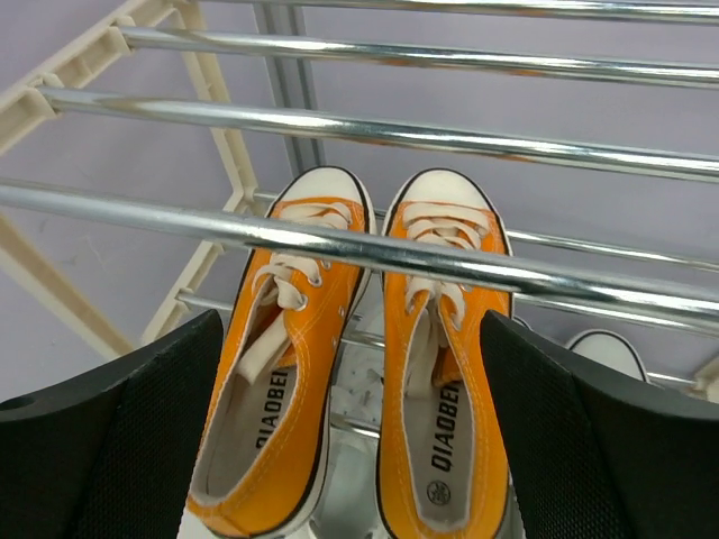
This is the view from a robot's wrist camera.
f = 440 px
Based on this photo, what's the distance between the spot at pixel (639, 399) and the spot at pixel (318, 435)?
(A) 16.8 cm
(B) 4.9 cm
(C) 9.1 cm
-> A
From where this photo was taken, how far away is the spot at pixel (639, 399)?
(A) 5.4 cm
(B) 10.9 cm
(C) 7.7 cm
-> C
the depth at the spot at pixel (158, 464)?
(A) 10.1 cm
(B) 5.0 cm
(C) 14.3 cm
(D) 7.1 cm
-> A
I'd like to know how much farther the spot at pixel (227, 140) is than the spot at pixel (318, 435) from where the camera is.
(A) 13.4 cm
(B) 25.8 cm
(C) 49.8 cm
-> A
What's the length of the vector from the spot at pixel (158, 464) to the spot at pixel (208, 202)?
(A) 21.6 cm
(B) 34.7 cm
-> B
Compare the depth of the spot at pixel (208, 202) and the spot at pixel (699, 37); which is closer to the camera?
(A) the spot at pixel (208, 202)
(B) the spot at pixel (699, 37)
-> B
